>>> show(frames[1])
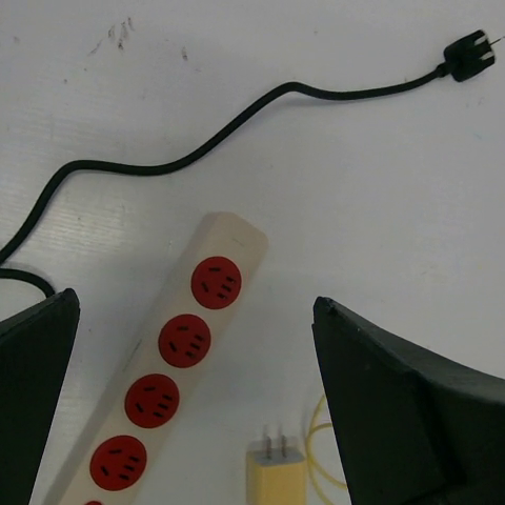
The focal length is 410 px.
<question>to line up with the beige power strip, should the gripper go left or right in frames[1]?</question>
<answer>Left</answer>
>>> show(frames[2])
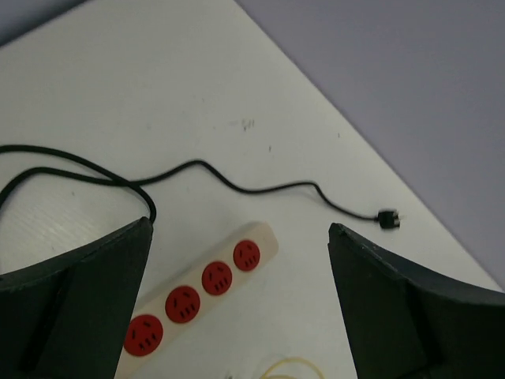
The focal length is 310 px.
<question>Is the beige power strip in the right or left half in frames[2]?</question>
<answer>Left</answer>
